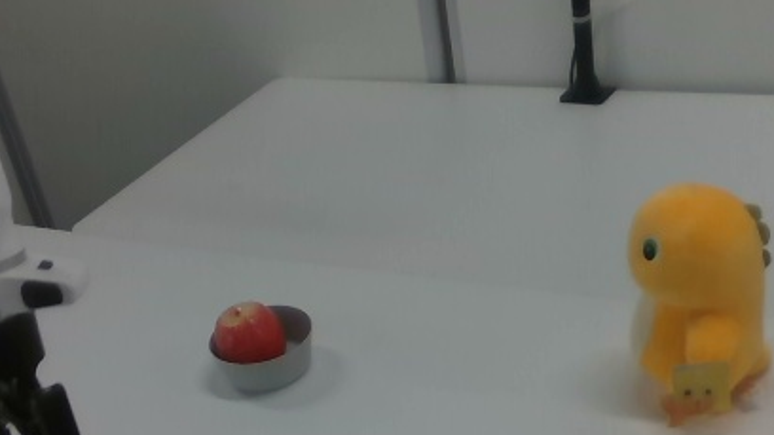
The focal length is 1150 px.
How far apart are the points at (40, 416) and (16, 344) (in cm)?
6.5
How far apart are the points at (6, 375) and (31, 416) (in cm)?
5.0
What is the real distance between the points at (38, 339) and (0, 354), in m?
0.04
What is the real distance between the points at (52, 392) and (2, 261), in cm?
11.8
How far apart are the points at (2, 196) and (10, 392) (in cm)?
17.2
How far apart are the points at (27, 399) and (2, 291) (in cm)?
10.1
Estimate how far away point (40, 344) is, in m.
1.01
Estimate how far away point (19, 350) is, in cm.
98.6
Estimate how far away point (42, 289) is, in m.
0.96
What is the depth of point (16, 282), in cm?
95.5
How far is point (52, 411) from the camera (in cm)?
98.3
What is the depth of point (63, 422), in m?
0.99
